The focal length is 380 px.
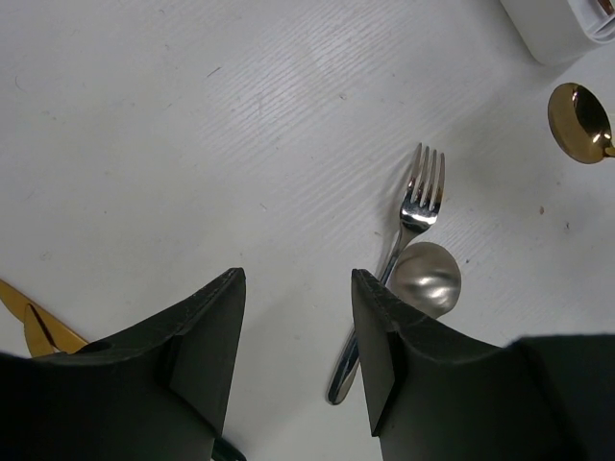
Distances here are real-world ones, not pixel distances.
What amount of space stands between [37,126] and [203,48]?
105 mm

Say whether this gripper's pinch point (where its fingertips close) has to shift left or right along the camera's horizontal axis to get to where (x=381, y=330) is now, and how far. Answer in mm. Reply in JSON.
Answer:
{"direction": "right", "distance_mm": 22}

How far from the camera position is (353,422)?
0.27 m

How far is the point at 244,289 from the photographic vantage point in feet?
0.51

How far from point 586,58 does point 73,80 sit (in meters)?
0.35

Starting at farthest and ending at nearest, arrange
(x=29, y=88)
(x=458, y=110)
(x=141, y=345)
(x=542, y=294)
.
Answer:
(x=542, y=294) → (x=458, y=110) → (x=29, y=88) → (x=141, y=345)

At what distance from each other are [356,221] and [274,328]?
9.1 centimetres

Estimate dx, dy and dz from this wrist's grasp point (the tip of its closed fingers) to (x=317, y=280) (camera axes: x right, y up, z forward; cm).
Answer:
(1.1, -1.4, 10.5)

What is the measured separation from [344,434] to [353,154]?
0.20 metres

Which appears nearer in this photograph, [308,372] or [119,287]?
[119,287]

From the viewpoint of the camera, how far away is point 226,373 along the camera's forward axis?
0.387 feet

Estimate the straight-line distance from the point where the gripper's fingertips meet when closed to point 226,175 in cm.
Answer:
11.2

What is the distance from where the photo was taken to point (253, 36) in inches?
9.05

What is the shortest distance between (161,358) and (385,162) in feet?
0.70

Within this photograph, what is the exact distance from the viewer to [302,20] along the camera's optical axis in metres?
0.23

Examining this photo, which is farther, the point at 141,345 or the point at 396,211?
the point at 396,211

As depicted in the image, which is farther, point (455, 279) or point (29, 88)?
point (455, 279)

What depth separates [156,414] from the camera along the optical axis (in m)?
0.07

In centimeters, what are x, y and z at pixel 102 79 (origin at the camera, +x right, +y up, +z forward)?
(-12.1, 9.2, 21.7)

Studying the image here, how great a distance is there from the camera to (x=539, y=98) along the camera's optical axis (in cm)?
27.0

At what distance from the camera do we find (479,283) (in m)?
0.28

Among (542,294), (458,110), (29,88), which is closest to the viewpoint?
(29,88)

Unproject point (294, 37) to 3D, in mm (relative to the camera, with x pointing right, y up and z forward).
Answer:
(-10, 124, 234)

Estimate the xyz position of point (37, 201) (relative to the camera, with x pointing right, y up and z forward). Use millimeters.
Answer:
(-160, 20, 218)

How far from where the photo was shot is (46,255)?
0.22 metres

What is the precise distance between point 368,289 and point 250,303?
0.480ft

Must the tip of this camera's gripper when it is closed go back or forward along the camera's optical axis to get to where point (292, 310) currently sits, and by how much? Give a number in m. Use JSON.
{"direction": "forward", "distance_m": 0.104}
